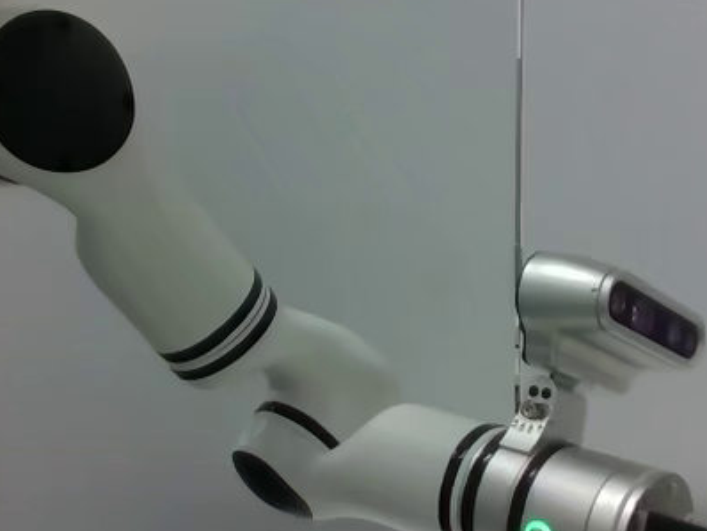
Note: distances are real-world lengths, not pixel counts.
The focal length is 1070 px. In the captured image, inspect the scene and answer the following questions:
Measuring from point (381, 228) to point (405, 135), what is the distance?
6.8cm

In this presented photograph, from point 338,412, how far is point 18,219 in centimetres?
36.1

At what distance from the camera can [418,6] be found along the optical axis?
746 mm

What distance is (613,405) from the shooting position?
79.2 cm

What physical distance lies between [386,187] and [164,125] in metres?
0.163

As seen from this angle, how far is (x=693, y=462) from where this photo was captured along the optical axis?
2.613 feet

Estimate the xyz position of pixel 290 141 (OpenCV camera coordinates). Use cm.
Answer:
(-4.5, -8.8, 76.3)

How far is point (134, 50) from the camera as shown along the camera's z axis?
75.4cm

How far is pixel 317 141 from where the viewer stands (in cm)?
76.3

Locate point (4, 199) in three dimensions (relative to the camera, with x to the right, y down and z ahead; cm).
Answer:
(-24.9, -4.7, 77.0)

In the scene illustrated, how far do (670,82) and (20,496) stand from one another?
561 mm

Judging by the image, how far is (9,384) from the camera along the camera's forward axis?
79.5 cm

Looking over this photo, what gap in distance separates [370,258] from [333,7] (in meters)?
0.177

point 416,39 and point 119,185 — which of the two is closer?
point 119,185

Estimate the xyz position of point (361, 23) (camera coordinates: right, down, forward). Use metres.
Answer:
(0.005, -0.167, 0.749)

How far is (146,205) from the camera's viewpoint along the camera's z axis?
45.1cm

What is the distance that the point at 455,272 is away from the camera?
776mm

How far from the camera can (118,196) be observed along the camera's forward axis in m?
0.442

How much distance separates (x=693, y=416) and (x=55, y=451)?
47.2cm

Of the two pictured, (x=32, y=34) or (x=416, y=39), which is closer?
(x=32, y=34)
